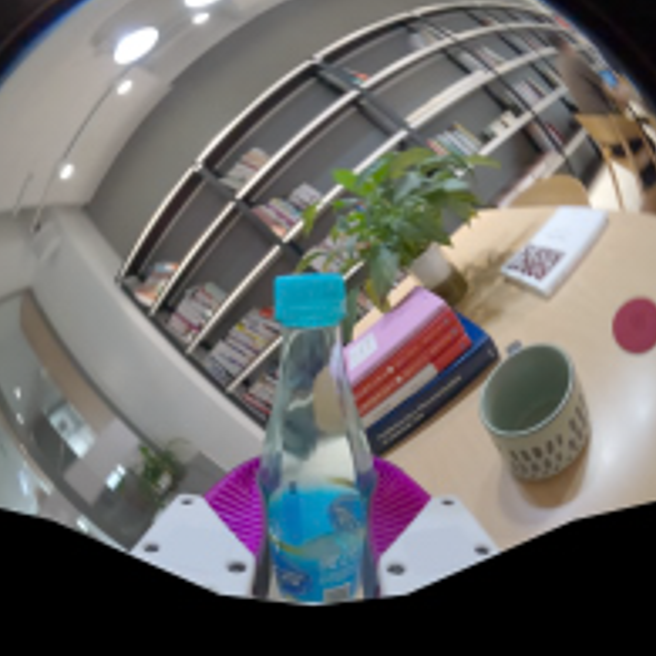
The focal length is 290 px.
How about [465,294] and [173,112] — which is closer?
[465,294]

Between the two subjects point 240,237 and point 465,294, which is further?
point 240,237

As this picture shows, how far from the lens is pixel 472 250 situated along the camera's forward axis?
73.3 centimetres

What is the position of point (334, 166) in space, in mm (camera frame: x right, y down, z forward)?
(58, -1116, 1814)

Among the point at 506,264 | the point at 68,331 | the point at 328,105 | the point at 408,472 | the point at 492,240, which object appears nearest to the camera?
the point at 408,472

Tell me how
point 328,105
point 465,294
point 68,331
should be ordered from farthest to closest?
1. point 68,331
2. point 328,105
3. point 465,294

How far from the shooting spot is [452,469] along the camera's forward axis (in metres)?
0.298

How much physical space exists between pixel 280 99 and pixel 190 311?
170.3 centimetres

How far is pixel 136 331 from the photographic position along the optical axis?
6.073 feet

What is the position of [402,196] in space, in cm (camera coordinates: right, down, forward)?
(13.2, -23.1, 47.1)

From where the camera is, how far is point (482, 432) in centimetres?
30.5

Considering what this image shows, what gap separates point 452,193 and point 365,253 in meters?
0.217

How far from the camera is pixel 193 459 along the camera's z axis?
2.046m

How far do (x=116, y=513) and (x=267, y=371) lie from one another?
69.97 inches

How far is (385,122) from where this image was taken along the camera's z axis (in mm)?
1644

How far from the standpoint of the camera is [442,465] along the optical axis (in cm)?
31.4

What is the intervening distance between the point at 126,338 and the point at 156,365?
0.337m

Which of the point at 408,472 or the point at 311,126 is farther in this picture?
the point at 311,126

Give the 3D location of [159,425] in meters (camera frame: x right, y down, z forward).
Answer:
(-1.430, 0.825, 2.113)

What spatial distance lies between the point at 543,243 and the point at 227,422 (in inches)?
85.95

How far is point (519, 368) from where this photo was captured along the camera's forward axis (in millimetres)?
240

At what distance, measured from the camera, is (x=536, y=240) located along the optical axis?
1.500 feet

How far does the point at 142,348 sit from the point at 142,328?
0.162m
